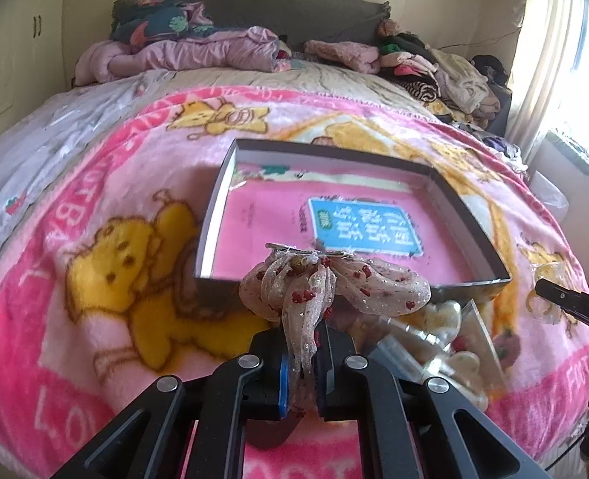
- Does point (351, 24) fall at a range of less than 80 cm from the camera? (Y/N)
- N
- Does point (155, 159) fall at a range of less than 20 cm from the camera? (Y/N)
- N
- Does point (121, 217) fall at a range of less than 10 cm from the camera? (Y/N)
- N
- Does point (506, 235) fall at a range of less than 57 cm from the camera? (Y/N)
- Y
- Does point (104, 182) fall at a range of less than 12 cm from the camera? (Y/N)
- N
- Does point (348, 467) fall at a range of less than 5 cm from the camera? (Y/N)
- N
